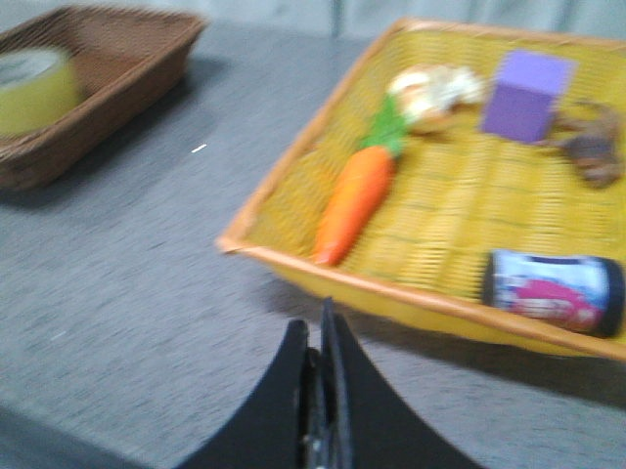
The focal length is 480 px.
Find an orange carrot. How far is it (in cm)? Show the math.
Position in the image: (366, 178)
Endpoints: (332, 195), (371, 214)
Size in pixels = sqrt((371 - 332)^2 + (214 - 195)^2) = 43 px
Physical size ≈ 3.6 cm
Depth = focal length * physical size / size in pixels = 480 * 3.6 / 43 = 40.2 cm
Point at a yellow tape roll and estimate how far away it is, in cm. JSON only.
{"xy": [40, 92], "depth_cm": 51.3}
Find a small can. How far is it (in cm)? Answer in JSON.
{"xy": [572, 292], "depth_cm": 28.8}
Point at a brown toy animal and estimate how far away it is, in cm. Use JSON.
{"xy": [592, 149], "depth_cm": 42.3}
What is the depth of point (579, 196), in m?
0.422
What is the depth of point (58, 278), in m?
0.382
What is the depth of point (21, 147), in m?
0.408
